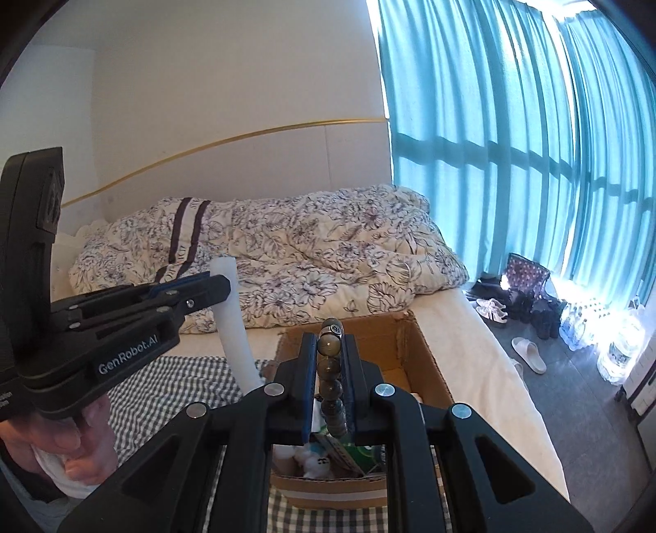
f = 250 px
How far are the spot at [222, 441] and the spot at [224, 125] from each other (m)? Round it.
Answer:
1.43 meters.
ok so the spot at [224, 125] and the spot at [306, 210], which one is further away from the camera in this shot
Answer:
The spot at [224, 125].
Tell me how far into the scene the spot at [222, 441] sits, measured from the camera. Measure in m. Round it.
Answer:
0.06 meters.
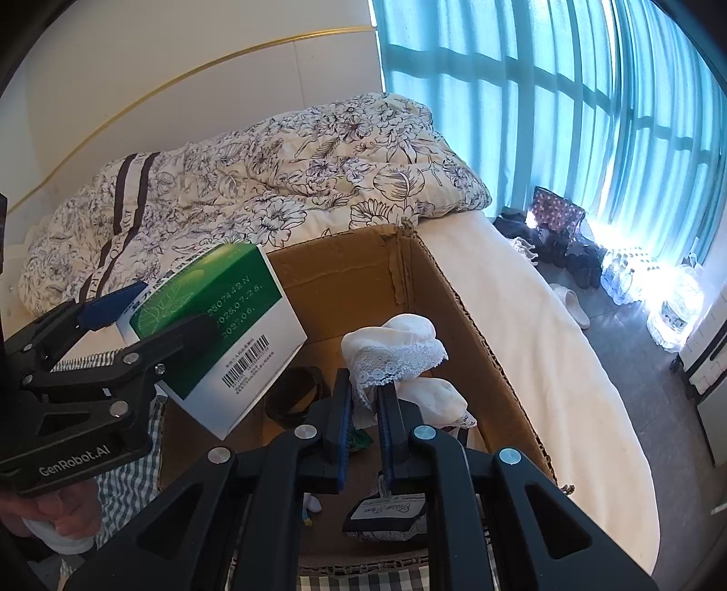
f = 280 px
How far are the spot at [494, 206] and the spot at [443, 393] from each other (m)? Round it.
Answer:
1.61 meters.
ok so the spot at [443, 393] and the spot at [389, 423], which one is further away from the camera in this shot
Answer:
The spot at [443, 393].
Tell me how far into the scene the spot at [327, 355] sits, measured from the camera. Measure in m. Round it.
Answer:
0.34 meters.
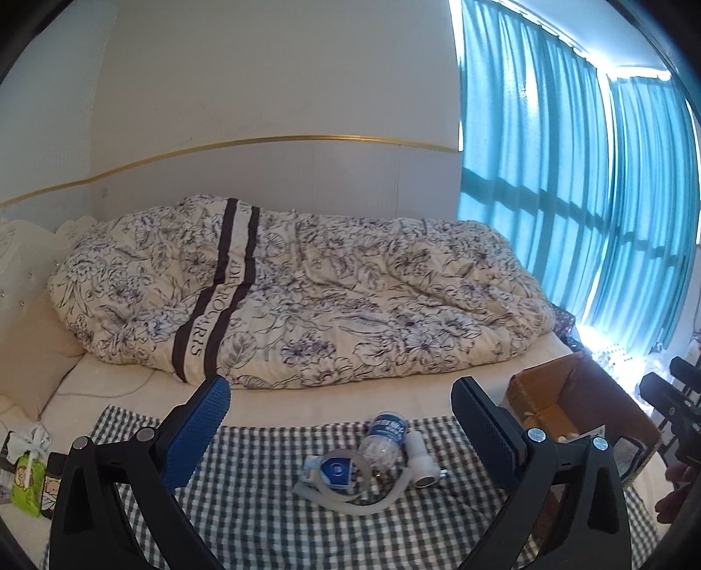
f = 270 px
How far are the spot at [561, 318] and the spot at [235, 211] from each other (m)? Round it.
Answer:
2.15 meters.
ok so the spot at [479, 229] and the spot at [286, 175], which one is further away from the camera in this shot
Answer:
The spot at [286, 175].
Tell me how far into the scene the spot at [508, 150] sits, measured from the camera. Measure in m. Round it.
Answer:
1.10 meters.
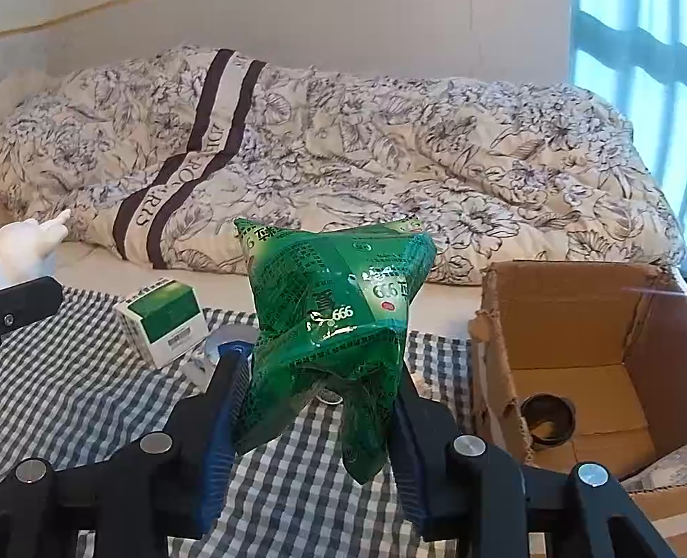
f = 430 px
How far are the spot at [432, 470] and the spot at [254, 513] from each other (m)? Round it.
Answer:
0.33 meters.
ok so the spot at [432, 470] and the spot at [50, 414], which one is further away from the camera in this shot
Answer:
The spot at [50, 414].
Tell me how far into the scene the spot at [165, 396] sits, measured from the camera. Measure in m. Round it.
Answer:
0.45 meters.
